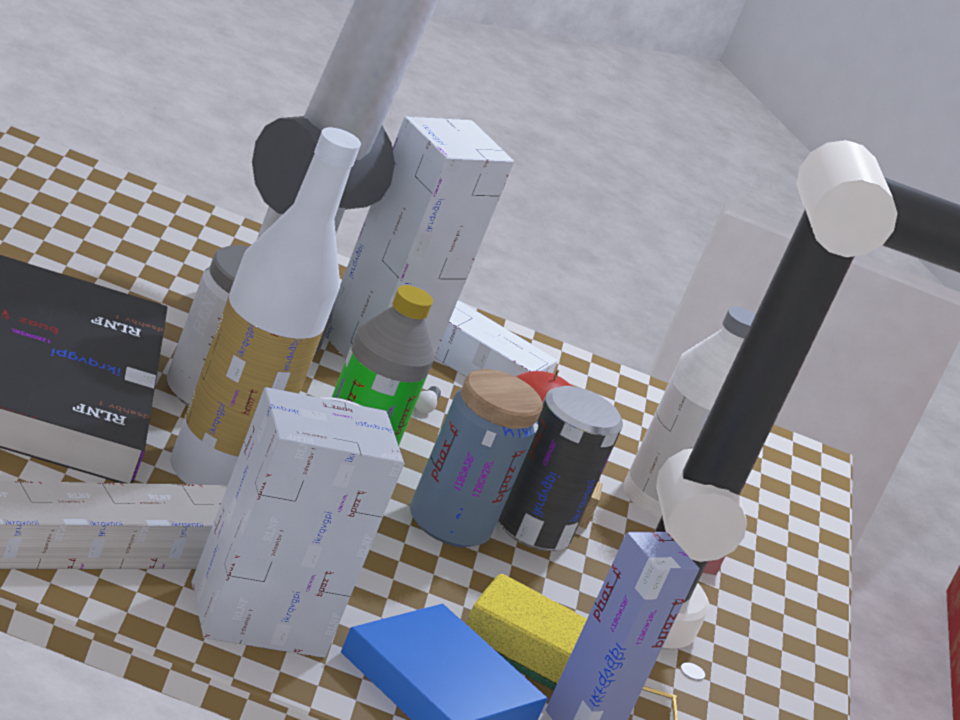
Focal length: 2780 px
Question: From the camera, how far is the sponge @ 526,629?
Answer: 2.06 m

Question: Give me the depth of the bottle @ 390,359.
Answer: 2.19 m

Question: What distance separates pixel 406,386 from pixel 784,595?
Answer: 0.37 m

